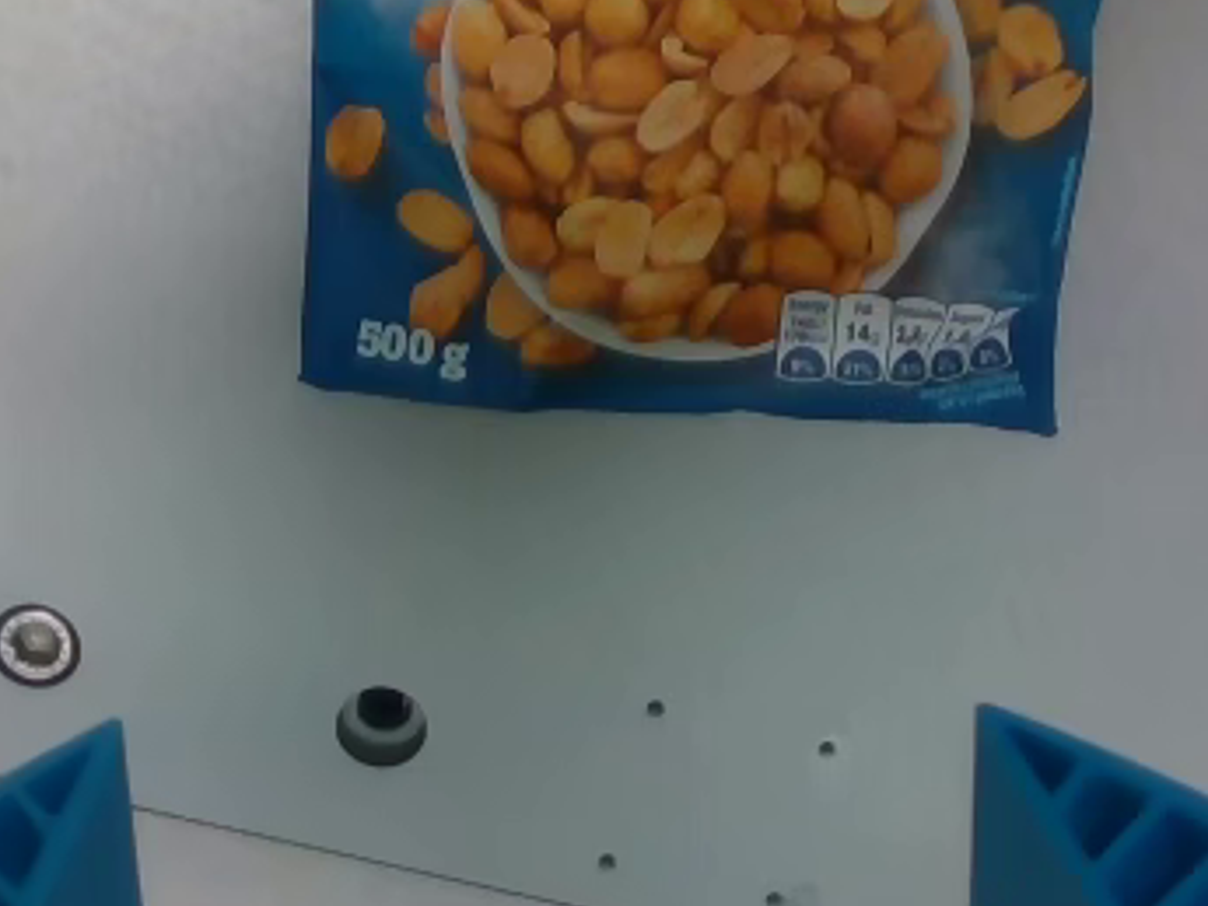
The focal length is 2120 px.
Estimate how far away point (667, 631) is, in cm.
42.1
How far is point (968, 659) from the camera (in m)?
0.423
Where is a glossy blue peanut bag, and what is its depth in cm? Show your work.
Position in the image: (705, 96)
Edge pixels: (316, 67), (1090, 94)
Span in the image = √((1090 - 316)² + (94 - 67)²) = 774 px
Physical span ≈ 12.9 cm
Depth = focal length · physical span / span in the image = 2120 · 12.9 / 774 = 35.3 cm
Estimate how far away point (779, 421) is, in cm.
40.4
